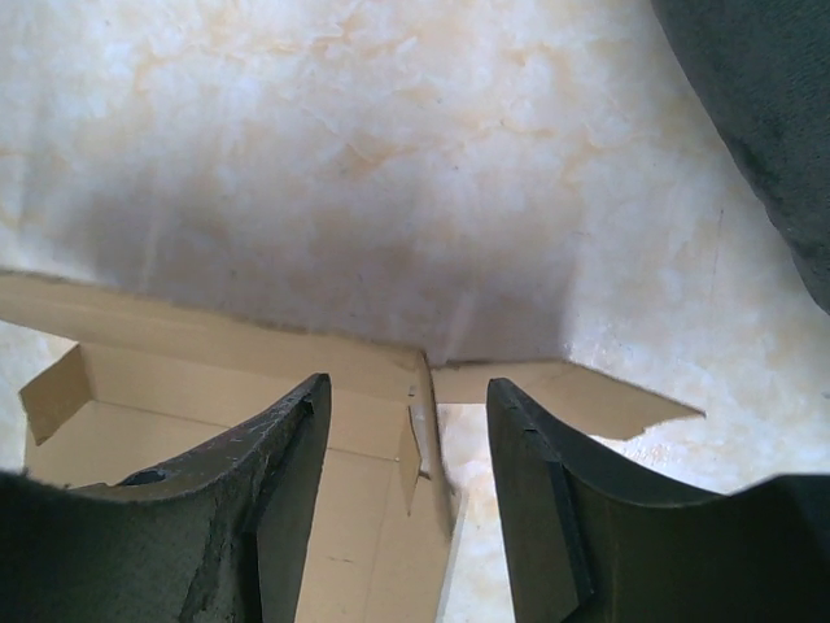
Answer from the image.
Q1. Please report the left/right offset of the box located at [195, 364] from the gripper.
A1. Left: 0.176m.

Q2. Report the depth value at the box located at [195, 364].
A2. About 0.415m.

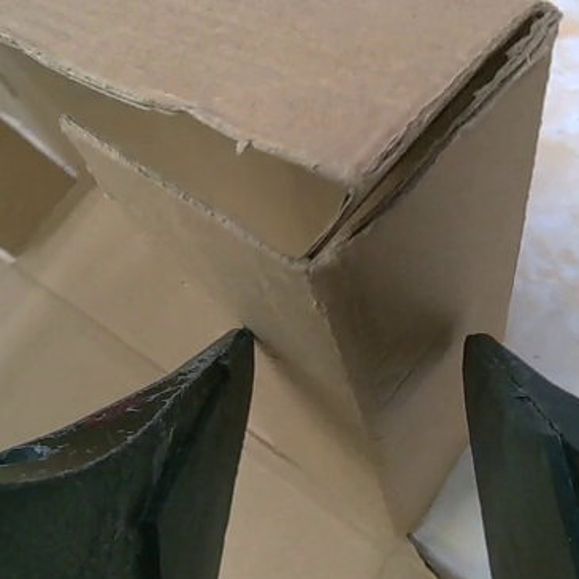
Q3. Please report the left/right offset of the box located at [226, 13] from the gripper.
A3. Left: 0.022m.

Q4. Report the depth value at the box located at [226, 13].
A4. About 0.112m.

